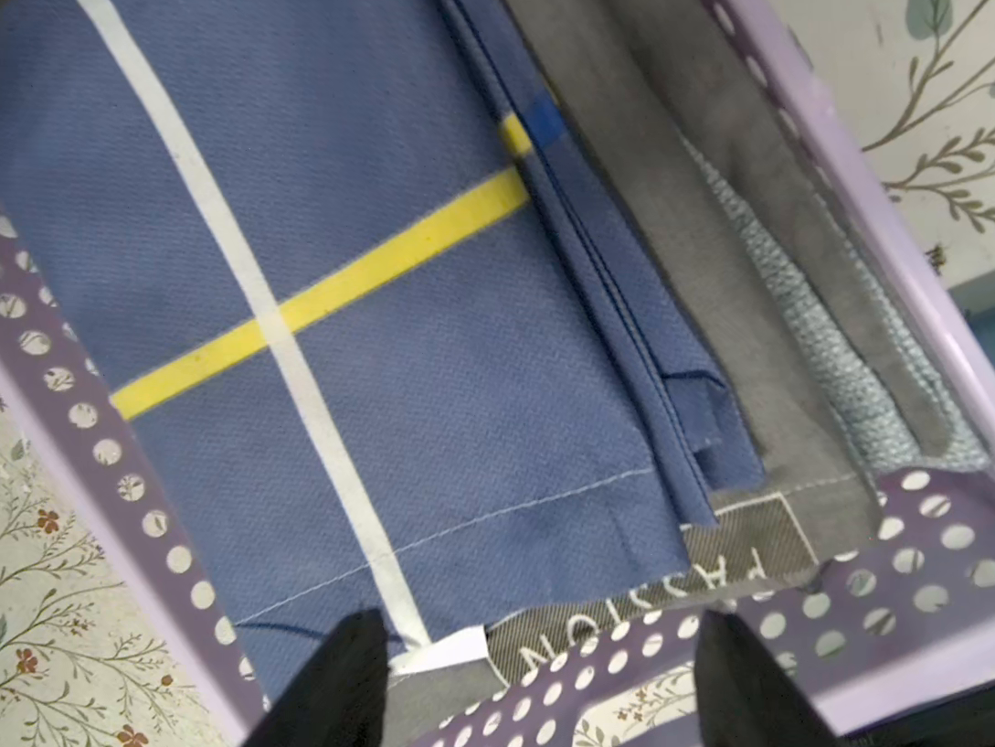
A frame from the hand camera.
The lateral move that lines the hand up with the grey cloth at (644, 43) is 0.02 m to the right.
In its own frame, the gripper should go toward the pale blue towel at (836, 345) by 0.07 m to the right and 0.00 m up.
From the wrist cam's viewpoint, getting the tool on the grey cloth at (644, 43) means going up.
The depth of the grey cloth at (644, 43) is 0.15 m.
